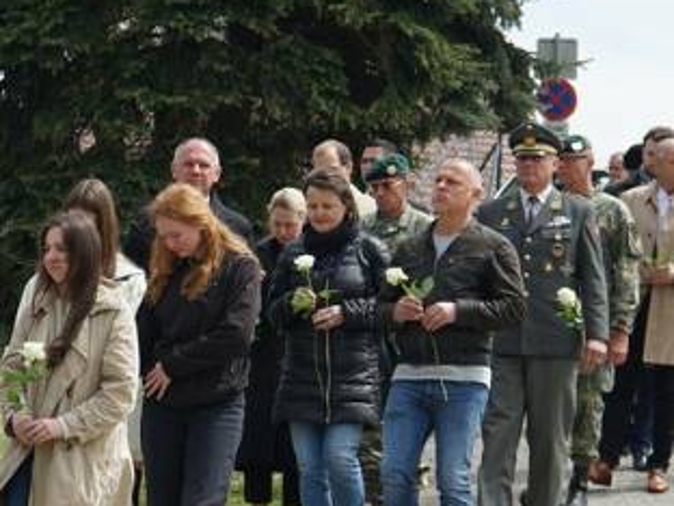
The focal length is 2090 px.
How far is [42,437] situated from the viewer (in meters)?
8.12

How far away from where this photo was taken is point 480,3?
2430 cm

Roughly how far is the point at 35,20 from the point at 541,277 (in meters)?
12.8

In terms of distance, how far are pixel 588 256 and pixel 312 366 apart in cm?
200

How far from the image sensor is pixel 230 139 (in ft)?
75.3

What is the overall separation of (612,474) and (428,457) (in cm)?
148

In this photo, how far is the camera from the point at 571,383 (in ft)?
36.6

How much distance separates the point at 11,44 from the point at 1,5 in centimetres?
77

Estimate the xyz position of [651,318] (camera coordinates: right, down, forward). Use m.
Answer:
(1.95, 0.41, 13.20)

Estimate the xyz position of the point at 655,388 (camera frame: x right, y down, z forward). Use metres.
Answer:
(2.01, 0.86, 13.47)

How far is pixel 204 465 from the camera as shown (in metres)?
8.87

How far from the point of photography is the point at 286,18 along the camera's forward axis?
23634 millimetres

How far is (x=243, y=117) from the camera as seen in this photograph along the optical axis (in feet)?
75.5

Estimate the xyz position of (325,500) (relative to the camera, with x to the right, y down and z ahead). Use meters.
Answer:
(-0.06, 1.23, 10.39)

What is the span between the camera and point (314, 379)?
10054 mm

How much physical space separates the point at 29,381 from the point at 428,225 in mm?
2672

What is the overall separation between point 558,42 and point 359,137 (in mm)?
2441

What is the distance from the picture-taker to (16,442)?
327 inches
